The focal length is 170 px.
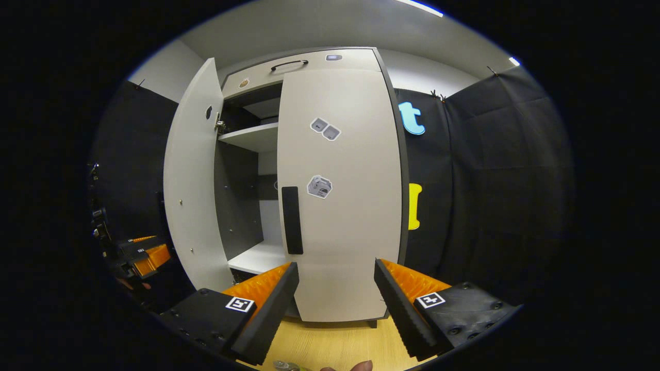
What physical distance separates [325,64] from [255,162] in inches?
20.56

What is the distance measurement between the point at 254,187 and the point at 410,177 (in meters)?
0.846

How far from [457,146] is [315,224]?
42.89 inches

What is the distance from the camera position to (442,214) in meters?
0.891

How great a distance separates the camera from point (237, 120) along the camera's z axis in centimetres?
48.6

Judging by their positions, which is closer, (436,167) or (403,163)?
(403,163)

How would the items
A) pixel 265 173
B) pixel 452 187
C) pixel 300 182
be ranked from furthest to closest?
pixel 452 187 > pixel 265 173 > pixel 300 182

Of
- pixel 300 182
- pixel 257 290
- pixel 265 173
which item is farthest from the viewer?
pixel 265 173

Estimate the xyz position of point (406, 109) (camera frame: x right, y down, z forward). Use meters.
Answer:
(0.509, -0.609, 0.909)

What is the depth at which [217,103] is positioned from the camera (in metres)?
0.348

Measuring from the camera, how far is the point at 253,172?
648mm

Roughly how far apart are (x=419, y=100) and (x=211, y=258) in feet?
4.868

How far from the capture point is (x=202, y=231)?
321 millimetres

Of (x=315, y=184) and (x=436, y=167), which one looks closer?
(x=315, y=184)

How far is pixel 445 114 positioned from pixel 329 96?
1.110 m

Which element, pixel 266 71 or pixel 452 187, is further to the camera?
pixel 452 187

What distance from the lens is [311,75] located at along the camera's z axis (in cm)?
30.5

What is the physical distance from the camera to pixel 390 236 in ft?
0.999

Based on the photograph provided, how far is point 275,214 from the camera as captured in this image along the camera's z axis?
696 millimetres

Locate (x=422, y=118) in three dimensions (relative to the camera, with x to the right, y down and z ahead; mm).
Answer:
(623, -545, 906)

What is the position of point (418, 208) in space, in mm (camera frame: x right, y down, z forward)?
(536, 132, 908)

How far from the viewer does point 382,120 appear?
0.301 m

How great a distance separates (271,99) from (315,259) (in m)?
0.578
